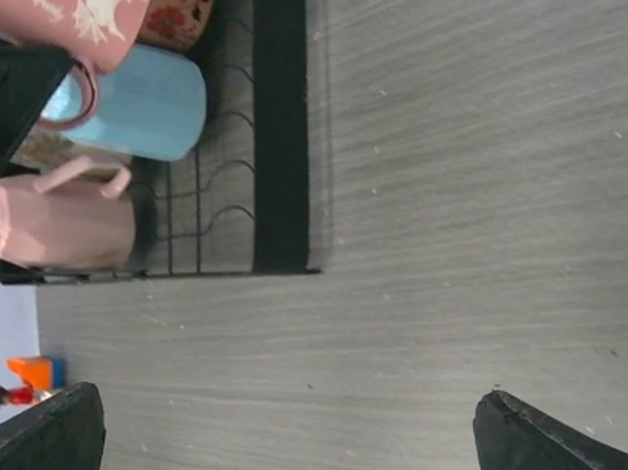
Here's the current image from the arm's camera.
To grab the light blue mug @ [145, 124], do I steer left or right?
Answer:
Left.
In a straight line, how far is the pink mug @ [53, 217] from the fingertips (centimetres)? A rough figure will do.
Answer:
About 43 cm.
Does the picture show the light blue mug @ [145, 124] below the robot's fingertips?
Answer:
No.
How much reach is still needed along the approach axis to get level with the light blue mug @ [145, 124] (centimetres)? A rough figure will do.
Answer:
About 33 cm.
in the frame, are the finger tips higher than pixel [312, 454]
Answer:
Yes.
